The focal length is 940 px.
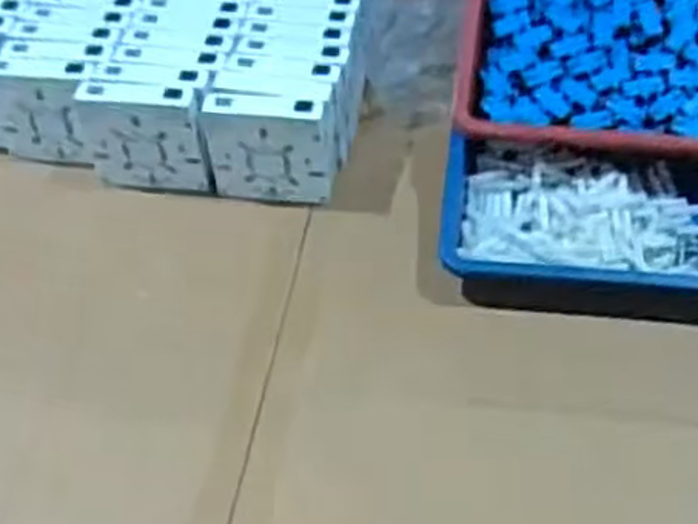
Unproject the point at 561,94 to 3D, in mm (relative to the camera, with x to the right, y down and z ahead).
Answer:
(151, -119, 666)

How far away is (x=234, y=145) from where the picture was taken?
2.221 ft

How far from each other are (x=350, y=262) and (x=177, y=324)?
0.128 metres

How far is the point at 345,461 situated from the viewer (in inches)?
22.96

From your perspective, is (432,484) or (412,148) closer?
(432,484)

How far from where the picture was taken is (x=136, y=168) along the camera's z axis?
2.342 ft

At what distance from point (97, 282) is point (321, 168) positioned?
0.174 meters

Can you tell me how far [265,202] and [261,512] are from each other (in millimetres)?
240

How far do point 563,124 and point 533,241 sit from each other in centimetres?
9.2

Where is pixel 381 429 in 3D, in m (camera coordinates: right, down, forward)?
(0.021, 0.106, 0.599)

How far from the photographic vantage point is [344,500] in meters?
0.569

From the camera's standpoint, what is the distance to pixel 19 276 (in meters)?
0.651

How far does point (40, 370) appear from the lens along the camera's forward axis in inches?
23.99

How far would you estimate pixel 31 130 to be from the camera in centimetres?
73.2

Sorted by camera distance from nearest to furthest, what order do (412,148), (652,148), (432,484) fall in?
(432,484) → (652,148) → (412,148)

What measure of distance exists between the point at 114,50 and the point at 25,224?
0.144 m

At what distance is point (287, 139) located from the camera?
0.664 metres

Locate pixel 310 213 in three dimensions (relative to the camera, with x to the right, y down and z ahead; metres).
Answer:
(-0.028, -0.036, 0.692)

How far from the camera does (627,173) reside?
0.659 metres

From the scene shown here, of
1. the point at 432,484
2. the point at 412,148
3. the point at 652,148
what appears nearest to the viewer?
the point at 432,484

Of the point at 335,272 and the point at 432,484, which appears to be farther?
the point at 335,272

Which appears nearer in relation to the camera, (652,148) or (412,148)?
(652,148)

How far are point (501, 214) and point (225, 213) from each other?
0.650 ft
